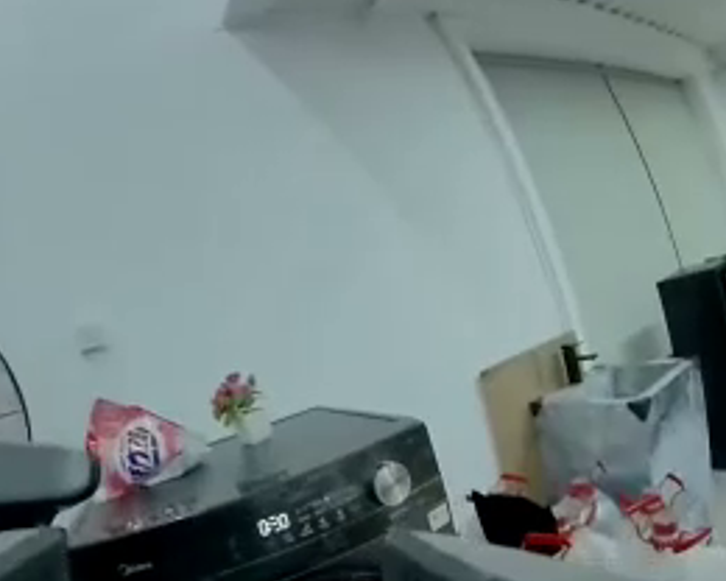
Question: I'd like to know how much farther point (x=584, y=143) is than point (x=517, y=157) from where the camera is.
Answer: ~64.4cm

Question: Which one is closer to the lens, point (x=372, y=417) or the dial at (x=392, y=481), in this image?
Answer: the dial at (x=392, y=481)

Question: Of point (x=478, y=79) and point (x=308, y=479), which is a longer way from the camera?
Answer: point (x=478, y=79)

